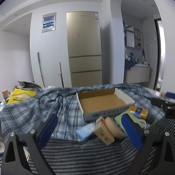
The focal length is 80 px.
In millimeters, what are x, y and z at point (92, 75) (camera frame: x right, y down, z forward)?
(89, -202, 1346)

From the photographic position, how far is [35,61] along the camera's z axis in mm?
1523

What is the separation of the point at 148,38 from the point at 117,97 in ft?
7.393

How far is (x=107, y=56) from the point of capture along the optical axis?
1.584 m

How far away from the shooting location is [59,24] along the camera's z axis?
4.347 feet

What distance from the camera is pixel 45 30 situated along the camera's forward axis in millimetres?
1313

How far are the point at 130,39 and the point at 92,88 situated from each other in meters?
1.912

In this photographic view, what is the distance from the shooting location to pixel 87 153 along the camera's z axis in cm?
14.2

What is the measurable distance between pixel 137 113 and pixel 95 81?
1156 millimetres

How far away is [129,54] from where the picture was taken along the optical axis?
1.755 meters

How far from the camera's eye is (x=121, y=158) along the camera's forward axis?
12.5 cm

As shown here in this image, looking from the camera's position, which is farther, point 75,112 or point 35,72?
point 35,72

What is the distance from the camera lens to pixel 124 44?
4.237 ft

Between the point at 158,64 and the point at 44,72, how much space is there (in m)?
2.726

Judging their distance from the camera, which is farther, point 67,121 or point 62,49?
point 62,49

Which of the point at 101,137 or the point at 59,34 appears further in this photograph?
the point at 59,34

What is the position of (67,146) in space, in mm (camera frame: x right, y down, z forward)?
(-49, 141, 159)
